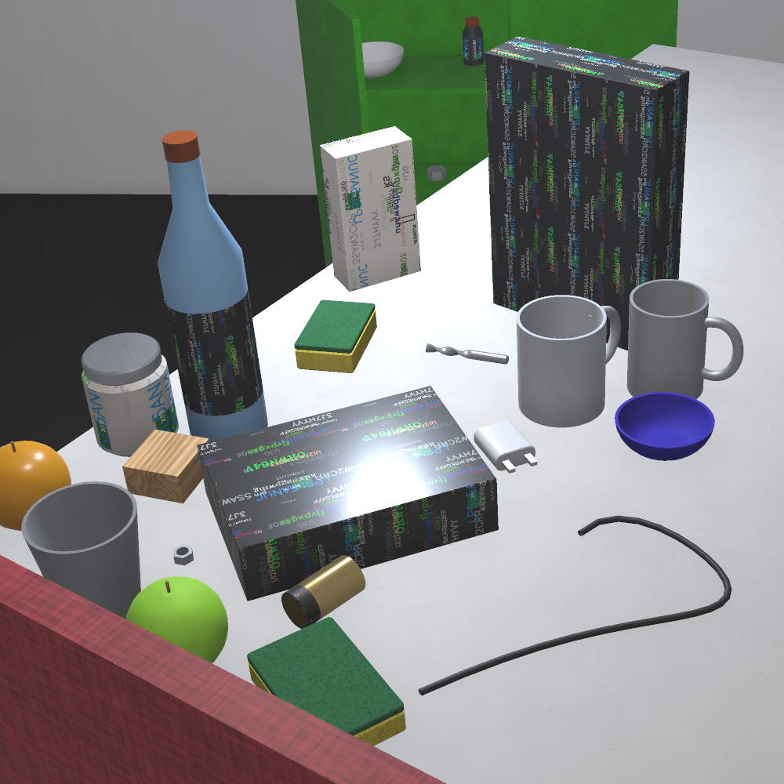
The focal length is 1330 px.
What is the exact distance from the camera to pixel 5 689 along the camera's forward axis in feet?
1.913

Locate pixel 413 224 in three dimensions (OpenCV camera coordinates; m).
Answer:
(0.024, -0.188, 1.496)

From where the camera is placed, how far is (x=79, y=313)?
322.5 cm

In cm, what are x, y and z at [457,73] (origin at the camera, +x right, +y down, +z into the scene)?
(14.3, -69.4, 289.7)

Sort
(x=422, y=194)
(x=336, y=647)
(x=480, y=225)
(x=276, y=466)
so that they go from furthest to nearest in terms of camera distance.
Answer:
(x=422, y=194) > (x=480, y=225) > (x=276, y=466) > (x=336, y=647)

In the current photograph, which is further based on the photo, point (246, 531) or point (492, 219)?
point (492, 219)

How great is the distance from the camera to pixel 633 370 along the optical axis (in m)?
1.272

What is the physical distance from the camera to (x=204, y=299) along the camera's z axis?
1.172m

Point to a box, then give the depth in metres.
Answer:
[582, 173], 1.289 metres

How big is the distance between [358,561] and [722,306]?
54.7 centimetres

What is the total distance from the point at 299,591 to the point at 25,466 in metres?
0.279

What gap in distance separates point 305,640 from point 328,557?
3.97 inches

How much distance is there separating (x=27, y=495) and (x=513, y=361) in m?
0.502

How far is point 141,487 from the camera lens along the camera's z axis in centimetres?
120.6

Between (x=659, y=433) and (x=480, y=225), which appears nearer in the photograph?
(x=659, y=433)

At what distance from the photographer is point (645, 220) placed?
126.4cm

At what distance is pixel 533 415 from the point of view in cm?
126.1

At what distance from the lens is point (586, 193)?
4.257 ft
